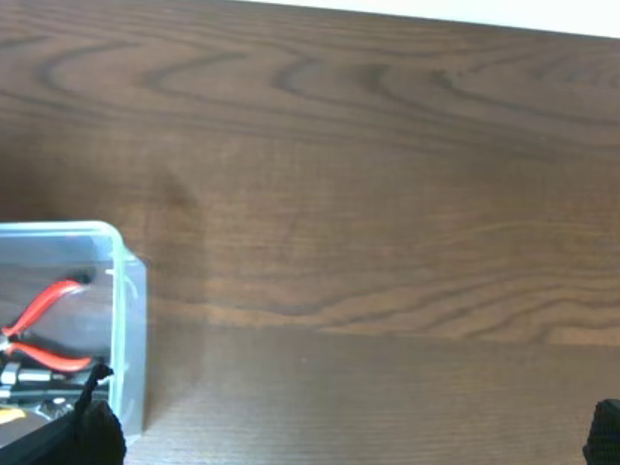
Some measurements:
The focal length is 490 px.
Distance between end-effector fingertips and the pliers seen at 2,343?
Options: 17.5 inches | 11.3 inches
17.5 inches
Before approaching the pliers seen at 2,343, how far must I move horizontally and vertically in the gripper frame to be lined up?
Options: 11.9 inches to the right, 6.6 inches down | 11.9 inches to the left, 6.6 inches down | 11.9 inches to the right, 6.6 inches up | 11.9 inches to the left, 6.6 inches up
11.9 inches to the left, 6.6 inches down
